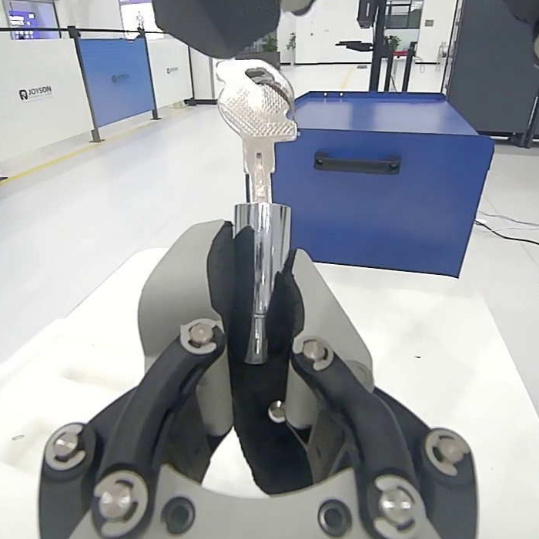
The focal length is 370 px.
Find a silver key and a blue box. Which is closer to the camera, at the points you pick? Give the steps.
Silver key: at (257, 94), depth ≈ 12.1 cm
Blue box: at (380, 179), depth ≈ 61.5 cm
Comparison: 12.1 < 61.5
Closer to the camera: silver key
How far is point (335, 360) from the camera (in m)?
0.087
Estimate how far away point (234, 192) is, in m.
2.665
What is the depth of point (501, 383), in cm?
41.1
